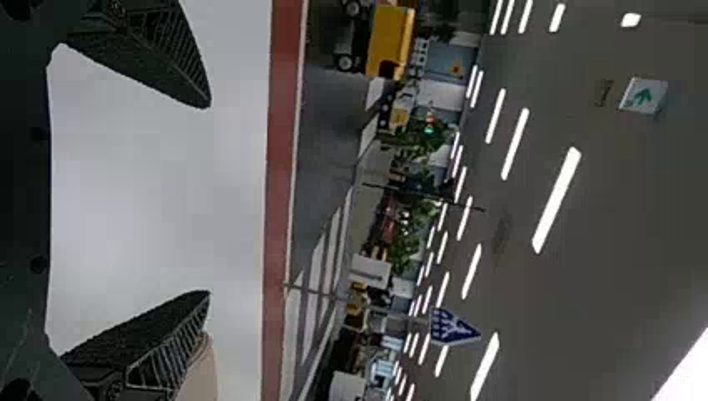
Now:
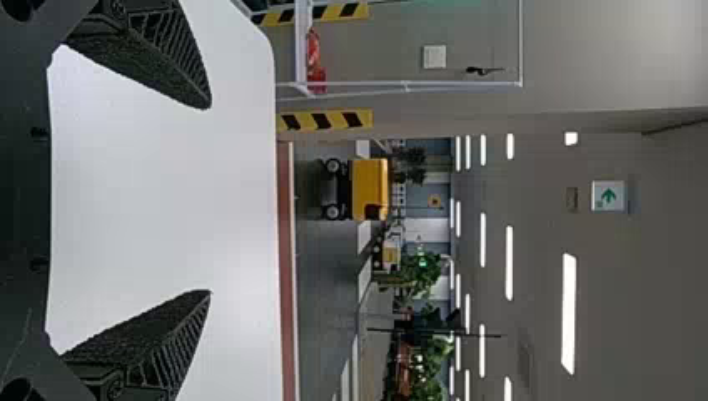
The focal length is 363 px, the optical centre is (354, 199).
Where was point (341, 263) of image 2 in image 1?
[347, 117]
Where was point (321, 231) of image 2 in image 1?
[330, 82]
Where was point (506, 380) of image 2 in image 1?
[479, 246]
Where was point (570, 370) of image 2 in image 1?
[537, 250]
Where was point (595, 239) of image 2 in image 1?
[608, 139]
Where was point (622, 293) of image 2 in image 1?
[611, 195]
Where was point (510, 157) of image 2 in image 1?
[552, 30]
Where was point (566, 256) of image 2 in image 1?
[572, 150]
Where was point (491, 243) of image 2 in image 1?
[502, 121]
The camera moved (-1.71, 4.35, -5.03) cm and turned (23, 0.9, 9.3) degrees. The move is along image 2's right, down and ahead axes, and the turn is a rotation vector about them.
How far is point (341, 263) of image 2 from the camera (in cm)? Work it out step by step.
In image 1: (347, 117)
Lens distortion: small
Without the rotation = (347, 117) rotated by (-23, -0.9, -9.3) degrees = (340, 267)
Shift in y = 267 - 263 = 4 px, too small to triangulate
Depth by eye ≈ 502.9 cm
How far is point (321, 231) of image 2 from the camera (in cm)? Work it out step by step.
In image 1: (330, 82)
Lens distortion: small
Without the rotation = (330, 82) rotated by (-23, -0.9, -9.3) degrees = (319, 237)
Shift in y = 237 - 231 = 6 px, too small to triangulate
Depth by eye ≈ 409.1 cm
